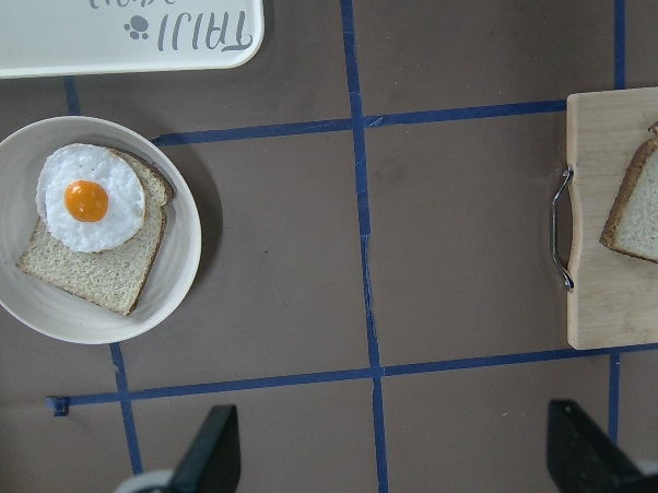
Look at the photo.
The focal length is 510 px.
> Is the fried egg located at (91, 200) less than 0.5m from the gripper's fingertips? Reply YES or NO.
YES
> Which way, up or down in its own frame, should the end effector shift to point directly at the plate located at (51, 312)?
Move the gripper down.
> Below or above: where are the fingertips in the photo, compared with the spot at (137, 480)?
In the photo, the fingertips are above the spot at (137, 480).
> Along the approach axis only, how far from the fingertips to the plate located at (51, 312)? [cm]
About 29.3cm, forward only.
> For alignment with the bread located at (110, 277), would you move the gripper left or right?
Left, that's it.
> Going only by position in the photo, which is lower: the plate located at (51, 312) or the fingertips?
In the photo, the fingertips appear lower than the plate located at (51, 312).
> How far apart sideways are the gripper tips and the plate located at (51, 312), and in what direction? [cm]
It's 28.4cm left.
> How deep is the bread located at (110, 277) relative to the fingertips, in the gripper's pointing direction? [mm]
Approx. 289mm.
